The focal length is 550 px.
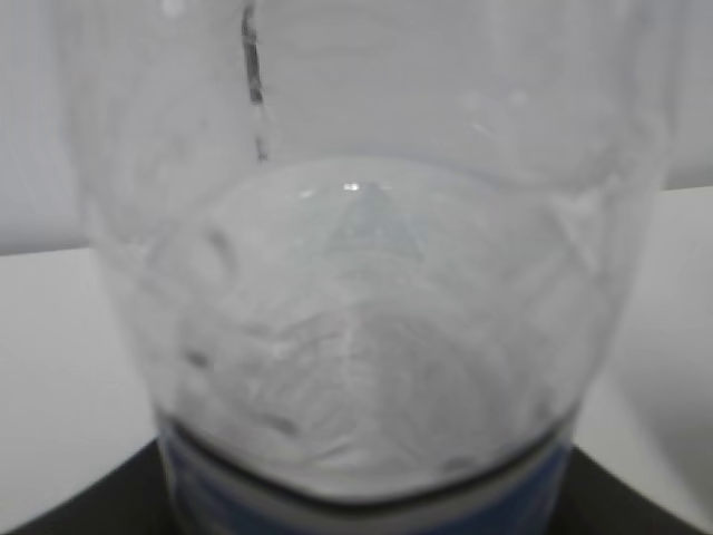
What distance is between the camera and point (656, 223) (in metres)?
0.416

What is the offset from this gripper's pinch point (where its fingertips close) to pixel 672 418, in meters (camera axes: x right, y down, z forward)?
(0.154, 0.048, 0.154)

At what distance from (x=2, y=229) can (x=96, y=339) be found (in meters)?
0.132

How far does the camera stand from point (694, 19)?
1.249ft

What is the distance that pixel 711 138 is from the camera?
0.440 m

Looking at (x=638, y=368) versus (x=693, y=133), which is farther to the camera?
(x=693, y=133)

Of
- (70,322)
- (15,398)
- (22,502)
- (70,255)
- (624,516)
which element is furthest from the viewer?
(70,255)

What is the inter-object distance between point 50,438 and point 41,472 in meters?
0.019

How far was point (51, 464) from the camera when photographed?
0.262 m

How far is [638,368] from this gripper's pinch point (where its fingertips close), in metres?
0.238

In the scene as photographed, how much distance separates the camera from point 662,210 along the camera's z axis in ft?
1.411

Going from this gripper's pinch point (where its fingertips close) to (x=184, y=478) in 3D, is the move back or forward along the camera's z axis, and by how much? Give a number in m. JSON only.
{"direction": "back", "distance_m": 0.043}

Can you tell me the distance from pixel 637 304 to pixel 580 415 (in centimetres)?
10.2

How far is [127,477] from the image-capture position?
0.076m

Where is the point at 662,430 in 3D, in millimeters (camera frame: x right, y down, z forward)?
(148, 88, 269)

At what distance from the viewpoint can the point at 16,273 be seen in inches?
15.33

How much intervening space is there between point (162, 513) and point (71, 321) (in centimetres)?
31.8

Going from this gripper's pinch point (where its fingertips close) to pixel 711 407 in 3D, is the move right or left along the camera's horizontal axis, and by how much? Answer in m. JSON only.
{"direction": "right", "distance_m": 0.176}

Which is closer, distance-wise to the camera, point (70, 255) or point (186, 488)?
point (186, 488)

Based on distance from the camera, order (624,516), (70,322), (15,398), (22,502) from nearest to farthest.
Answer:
(624,516) < (22,502) < (15,398) < (70,322)

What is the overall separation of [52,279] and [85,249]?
0.119 ft

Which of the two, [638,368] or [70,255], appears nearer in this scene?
[638,368]

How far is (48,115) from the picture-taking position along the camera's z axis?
0.353 m

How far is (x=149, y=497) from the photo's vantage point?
0.072m

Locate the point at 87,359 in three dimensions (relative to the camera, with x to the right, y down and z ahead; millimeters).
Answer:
(-155, 63, 319)

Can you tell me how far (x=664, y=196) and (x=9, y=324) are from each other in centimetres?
48.5

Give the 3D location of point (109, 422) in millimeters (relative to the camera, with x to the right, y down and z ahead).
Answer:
(-126, 88, 281)
